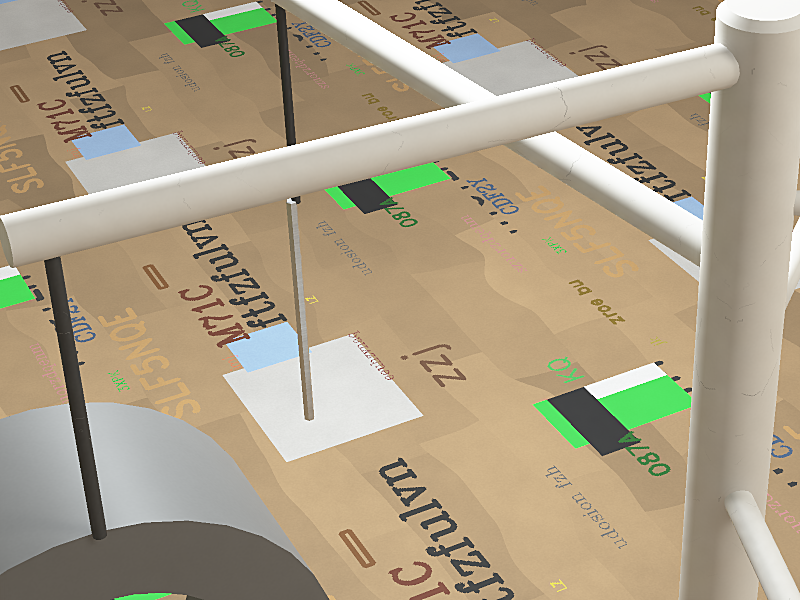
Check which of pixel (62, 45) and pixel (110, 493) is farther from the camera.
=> Pixel (62, 45).
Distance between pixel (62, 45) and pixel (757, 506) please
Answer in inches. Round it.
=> 25in.
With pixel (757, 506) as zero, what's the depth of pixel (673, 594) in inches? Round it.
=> 7in.
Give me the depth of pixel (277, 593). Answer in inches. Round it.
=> 16in.
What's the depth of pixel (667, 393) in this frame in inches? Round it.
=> 28in.
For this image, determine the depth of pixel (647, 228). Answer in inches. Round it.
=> 17in.
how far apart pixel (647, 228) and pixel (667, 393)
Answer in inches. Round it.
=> 11in.
